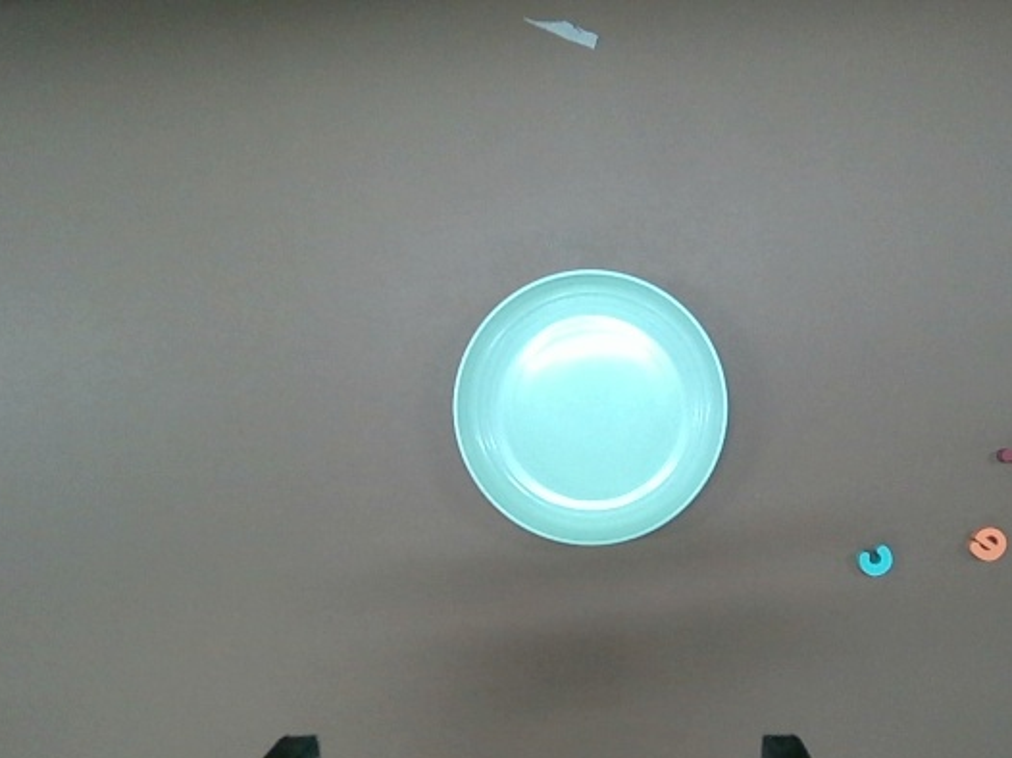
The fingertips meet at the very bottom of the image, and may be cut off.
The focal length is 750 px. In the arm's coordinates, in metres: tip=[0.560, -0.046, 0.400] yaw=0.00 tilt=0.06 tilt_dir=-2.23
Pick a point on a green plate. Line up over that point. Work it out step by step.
Green plate: pixel (591, 383)
Going straight down, the gripper lands at: (597, 481)
Error right in the image ~ -0.004 m
Error up in the image ~ 0.072 m
Image right, in the arm's axes = (cos(yaw), sin(yaw)) = (cos(0.00), sin(0.00)) = (1.000, 0.000)
Image up, in the arm's axes = (-sin(yaw), cos(yaw)) = (0.000, 1.000)
Move = error right * image right + error up * image up = -0.004 * (1.000, 0.000) + 0.072 * (0.000, 1.000) = (-0.004, 0.072) m
New position = tip + move = (0.560, -0.046) + (-0.004, 0.072) = (0.556, 0.026) m
Length of the move = sqrt((-0.004)**2 + 0.072**2) = 0.072 m
Lined up to begin with (within 0.02 m)? 0.072 >= 0.02, so no
